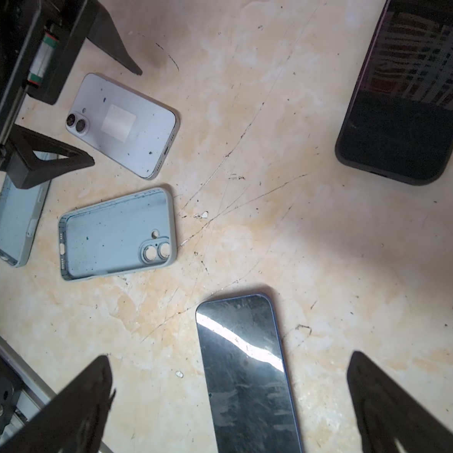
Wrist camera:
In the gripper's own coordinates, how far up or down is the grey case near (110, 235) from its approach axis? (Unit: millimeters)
Move 48 millimeters down.
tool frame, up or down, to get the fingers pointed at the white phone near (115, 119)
Move the gripper up.
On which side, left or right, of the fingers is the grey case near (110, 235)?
I'm going with left.
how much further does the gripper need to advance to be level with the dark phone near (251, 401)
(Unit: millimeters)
About 65 millimeters.
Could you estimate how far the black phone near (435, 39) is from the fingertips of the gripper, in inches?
Close to 9.6 inches.
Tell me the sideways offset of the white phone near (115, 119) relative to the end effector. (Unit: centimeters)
Something like 11.9 centimeters left.
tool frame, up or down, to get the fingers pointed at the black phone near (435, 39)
It's up in the gripper's frame.
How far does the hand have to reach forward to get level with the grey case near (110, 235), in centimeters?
It's 18.5 centimeters.
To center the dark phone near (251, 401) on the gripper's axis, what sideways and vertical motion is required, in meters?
It's 0.021 meters right and 0.127 meters down.
